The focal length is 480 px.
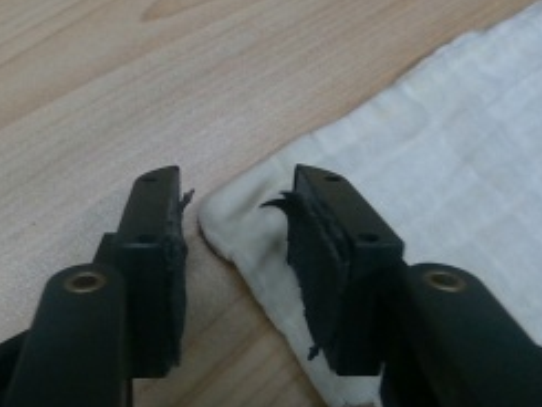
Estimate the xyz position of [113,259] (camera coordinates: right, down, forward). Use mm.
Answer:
(-25, 9, 74)

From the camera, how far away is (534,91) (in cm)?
14.2

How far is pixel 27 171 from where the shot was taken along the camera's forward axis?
0.356ft

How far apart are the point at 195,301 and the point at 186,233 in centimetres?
1.6

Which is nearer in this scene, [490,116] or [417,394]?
[417,394]

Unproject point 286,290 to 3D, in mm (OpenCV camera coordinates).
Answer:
(3, 20, 110)

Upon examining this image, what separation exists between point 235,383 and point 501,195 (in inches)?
3.17

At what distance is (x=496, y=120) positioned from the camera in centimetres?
13.7

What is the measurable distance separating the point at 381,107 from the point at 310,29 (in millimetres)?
30

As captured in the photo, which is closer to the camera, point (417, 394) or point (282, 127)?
point (417, 394)

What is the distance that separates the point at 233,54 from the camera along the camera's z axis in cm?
13.0

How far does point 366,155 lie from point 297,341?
0.050m

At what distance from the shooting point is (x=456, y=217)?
12.4 cm

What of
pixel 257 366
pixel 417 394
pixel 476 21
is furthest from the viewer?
pixel 476 21

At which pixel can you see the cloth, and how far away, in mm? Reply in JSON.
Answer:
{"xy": [507, 171], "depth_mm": 131}

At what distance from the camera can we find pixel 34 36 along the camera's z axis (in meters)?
0.122

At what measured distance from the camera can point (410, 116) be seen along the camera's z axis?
132 millimetres

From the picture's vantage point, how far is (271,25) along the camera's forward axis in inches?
5.35
